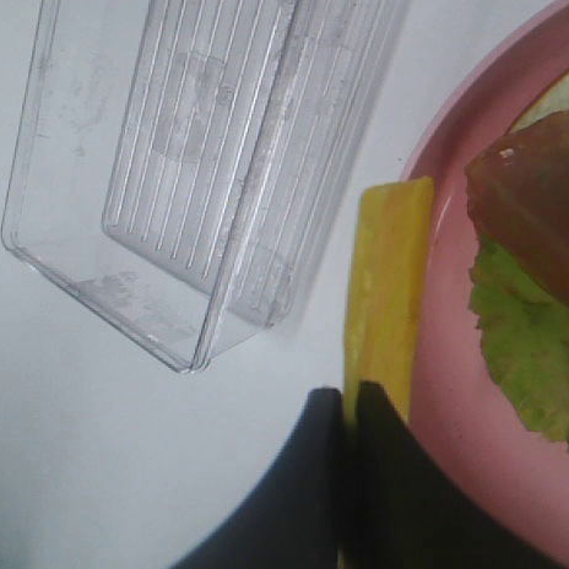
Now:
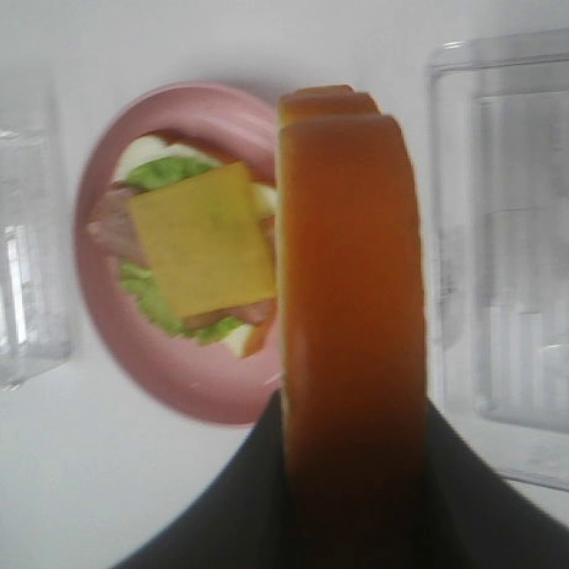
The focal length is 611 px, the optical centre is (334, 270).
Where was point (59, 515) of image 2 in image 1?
[169, 520]
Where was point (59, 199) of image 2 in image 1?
[368, 65]
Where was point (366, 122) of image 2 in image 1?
moved
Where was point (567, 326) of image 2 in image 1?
out of view
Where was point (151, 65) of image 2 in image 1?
out of view
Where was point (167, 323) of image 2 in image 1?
[549, 404]
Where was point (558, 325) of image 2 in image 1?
out of view
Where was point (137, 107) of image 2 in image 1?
out of view
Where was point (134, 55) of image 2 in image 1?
out of view
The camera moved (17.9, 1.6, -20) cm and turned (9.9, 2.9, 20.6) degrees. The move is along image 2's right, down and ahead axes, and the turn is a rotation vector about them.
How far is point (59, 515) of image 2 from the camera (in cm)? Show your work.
In image 1: (169, 520)
Lens distortion: small
With the camera's turn undone = (169, 520) rotated by (-9.9, -2.9, -20.6) degrees = (248, 711)
Parallax in y = 711 - 515 = 196 px
Pixels from centre = 711 - 270 = 441 px
Depth = (focal length * move down - pixels from centre * move ahead) / parallax = (611 * 1.6 - 441 * (-20)) / 196 = (977.6 - (-8820)) / 196 = 9797.6 / 196 = 50.0 cm
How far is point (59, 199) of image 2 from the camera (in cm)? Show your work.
In image 1: (368, 65)
Lens distortion: small
With the camera's turn undone = (368, 65) rotated by (-9.9, -2.9, -20.6) degrees = (284, 181)
Parallax in x = 284 - 59 = 225 px
Pixels from centre = 284 - 334 = -50 px
Depth = (focal length * move right - pixels from centre * move ahead) / parallax = (611 * 17.9 - (-50) * (-20)) / 225 = (10936.9 - 1000) / 225 = 9936.9 / 225 = 44.2 cm
